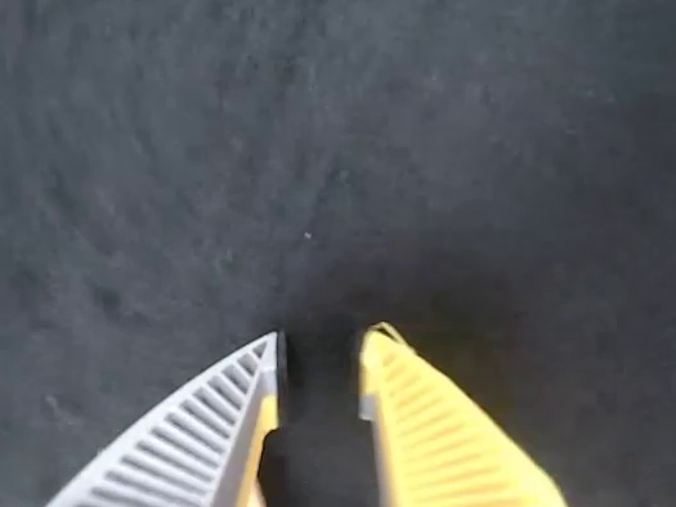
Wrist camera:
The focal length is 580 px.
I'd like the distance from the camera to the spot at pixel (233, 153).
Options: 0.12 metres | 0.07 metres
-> 0.12 metres
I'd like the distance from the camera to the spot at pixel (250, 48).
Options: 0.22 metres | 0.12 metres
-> 0.12 metres
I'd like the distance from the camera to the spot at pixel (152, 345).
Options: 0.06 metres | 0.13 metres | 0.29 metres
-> 0.13 metres
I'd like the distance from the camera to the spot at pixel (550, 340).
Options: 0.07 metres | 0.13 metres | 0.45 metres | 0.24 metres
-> 0.13 metres
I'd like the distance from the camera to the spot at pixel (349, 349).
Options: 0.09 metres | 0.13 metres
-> 0.13 metres
